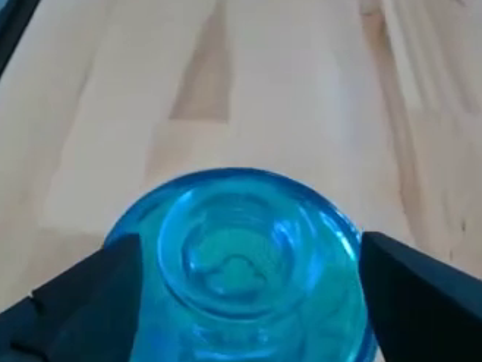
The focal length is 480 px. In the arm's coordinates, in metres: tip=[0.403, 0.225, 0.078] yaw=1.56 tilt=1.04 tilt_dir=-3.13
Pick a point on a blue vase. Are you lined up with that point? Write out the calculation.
Blue vase: pixel (254, 349)
Where the gripper would land if lowered straight down: (250, 274)
Offset right in the picture ≈ -0.001 m
Offset up in the picture ≈ -0.018 m
Picture right, in the arm's axes = (cos(yaw), sin(yaw)) = (cos(1.56), sin(1.56)) = (0.011, 1.000)
Picture up, in the arm's axes = (-sin(yaw), cos(yaw)) = (-1.000, 0.011)
Move = offset right · picture right + offset up · picture up = -0.001 · (0.011, 1.000) + (-0.018) · (-1.000, 0.011) = (0.018, -0.001) m
Target = tip + move = (0.403, 0.225) + (0.018, -0.001) = (0.421, 0.224) m
Length of the move = √(0.018² + (-0.001)²) = 0.018 m
Lined up (within 0.02 m)? 0.018 < 0.02, so yes
